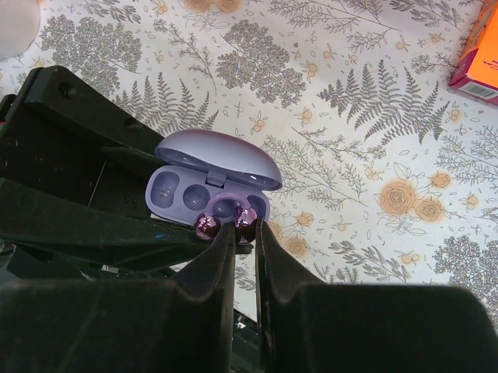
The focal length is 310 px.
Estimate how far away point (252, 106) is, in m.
0.40
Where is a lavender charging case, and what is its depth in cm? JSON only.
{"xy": [210, 162], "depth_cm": 13.8}
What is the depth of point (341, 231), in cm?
39.1
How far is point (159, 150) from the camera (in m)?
0.14
